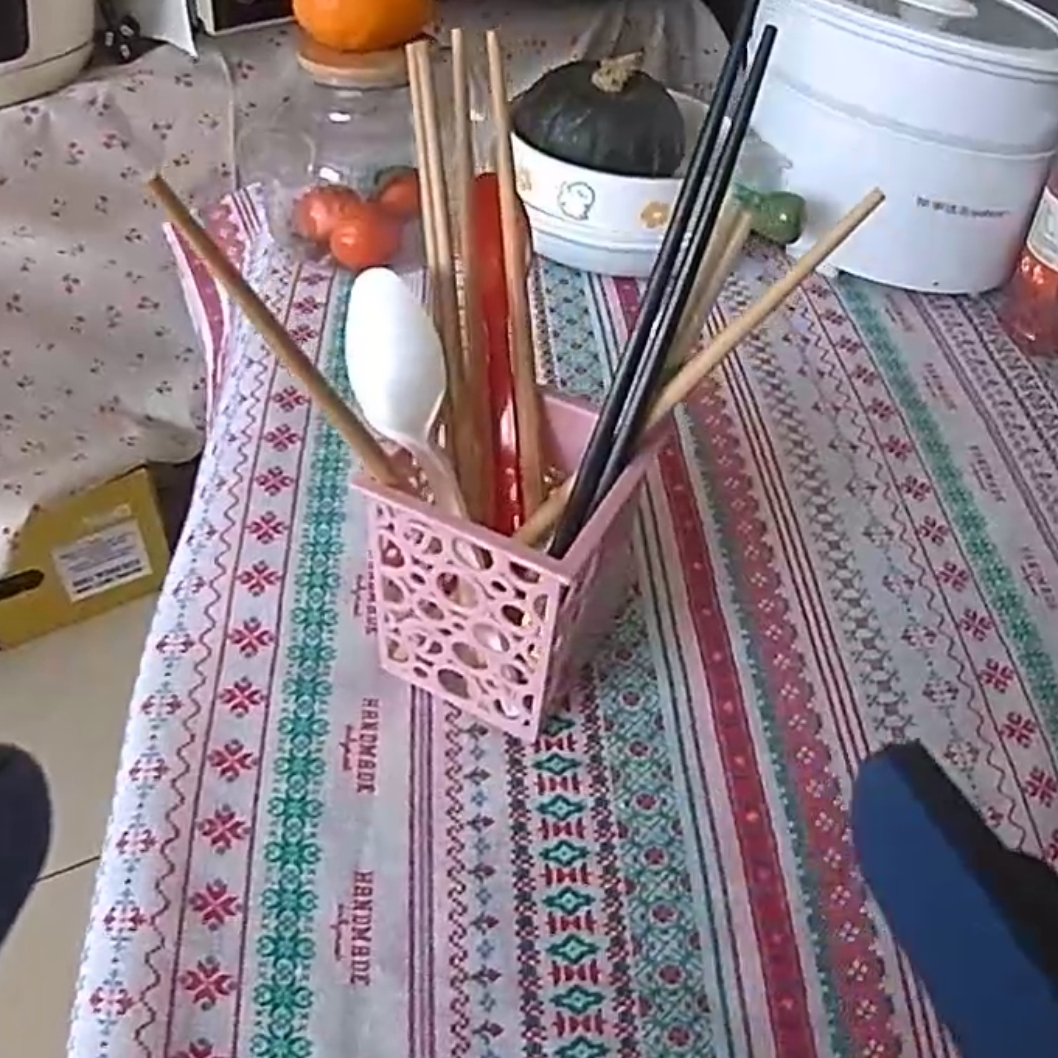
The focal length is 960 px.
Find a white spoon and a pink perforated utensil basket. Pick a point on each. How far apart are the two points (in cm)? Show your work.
White spoon: at (389, 337), depth ≈ 28.4 cm
Pink perforated utensil basket: at (483, 619), depth ≈ 30.4 cm
Offset across the image ≈ 9.2 cm
Depth offset = 30.4 - 28.4 = 2.0 cm
Distance = √(offset across the image² + depth offset²) = √(9.2² + 2.0²) = 9.4 cm
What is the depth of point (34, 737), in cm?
67.3
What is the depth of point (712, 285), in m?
0.283
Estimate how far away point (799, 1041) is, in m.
0.247
